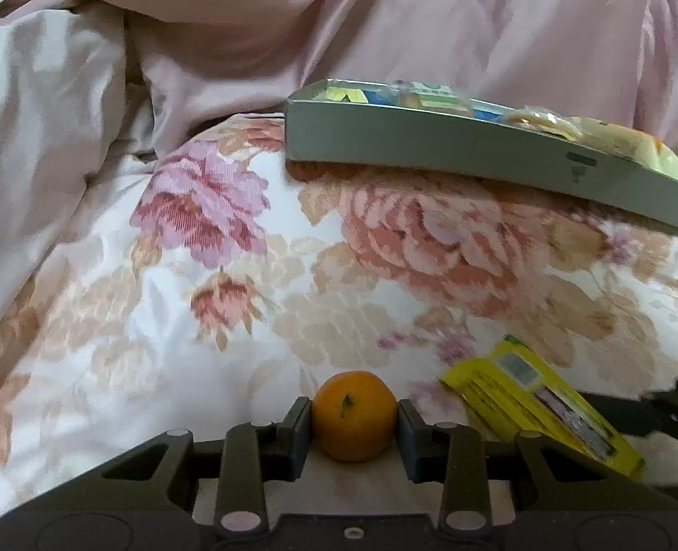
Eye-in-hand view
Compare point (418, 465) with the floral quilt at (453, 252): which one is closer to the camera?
point (418, 465)

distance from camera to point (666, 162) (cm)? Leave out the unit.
22.4

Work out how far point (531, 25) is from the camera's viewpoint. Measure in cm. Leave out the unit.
40.9

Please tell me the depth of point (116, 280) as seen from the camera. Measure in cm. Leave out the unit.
22.2

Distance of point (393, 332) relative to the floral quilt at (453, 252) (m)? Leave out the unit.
0.078

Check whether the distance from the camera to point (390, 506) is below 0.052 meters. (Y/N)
N

